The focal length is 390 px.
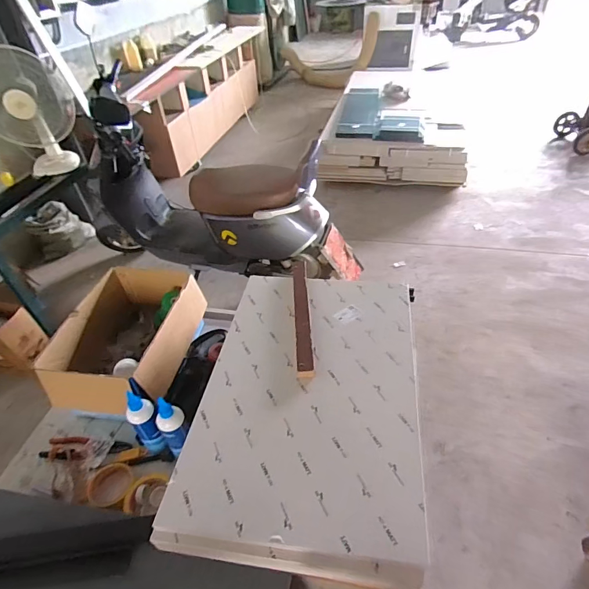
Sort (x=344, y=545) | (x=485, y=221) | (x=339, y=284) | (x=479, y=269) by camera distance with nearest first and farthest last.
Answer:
(x=344, y=545), (x=339, y=284), (x=479, y=269), (x=485, y=221)

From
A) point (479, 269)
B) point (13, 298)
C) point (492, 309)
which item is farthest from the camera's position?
point (479, 269)

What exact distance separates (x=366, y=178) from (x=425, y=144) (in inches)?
15.89

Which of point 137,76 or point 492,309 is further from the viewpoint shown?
point 137,76

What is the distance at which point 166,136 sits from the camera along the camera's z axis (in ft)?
7.502

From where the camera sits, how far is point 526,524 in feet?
3.934

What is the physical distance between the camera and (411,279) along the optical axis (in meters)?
1.949

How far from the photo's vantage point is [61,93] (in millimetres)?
1727

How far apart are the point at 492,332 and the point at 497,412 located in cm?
35.9

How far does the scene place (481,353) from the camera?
1611 mm

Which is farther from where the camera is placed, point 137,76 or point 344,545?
point 137,76

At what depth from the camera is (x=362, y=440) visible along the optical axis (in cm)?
58.5

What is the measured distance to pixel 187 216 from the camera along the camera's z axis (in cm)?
202.3

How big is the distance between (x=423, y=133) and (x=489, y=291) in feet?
3.807

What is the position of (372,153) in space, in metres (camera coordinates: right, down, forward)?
(0.499, -0.879, 2.488)

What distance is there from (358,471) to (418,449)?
0.330ft

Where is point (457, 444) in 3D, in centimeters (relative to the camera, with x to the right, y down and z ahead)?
(60.4, 55.6, 137.0)

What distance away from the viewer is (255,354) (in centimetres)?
73.3

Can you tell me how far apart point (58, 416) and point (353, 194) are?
2205 mm

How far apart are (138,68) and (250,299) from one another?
2.193 meters

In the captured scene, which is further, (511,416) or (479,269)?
(479,269)

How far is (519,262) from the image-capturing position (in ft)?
6.541

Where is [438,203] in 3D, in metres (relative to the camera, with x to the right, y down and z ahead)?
(0.926, -0.576, 2.496)
